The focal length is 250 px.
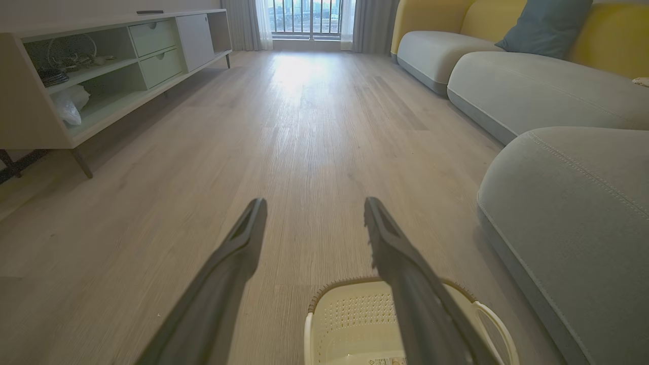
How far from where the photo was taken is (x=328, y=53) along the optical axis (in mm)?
3178

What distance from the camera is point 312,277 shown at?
0.617 meters

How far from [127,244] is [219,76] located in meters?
1.866

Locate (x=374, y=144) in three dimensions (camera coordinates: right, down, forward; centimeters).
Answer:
(25.1, -14.6, 118.8)

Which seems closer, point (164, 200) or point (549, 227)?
point (549, 227)

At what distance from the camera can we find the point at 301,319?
534 millimetres

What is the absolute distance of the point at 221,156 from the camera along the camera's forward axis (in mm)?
1079

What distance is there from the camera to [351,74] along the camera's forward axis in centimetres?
231.1

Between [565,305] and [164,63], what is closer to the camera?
[565,305]

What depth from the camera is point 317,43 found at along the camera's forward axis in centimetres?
332.1

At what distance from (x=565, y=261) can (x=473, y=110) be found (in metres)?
1.151

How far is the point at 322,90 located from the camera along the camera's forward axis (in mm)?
1894

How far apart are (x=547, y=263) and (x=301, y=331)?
0.502 m

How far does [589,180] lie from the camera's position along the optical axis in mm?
408

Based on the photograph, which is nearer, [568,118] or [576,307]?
[576,307]

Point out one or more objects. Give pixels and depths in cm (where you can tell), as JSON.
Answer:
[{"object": "teal cushion", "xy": [542, 25], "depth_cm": 138.8}, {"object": "low media cabinet", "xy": [101, 76]}, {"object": "basket", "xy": [355, 319], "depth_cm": 49.1}]

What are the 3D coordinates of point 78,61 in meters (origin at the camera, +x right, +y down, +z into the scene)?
(-0.967, -0.453, 0.943)

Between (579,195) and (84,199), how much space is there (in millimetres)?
1340
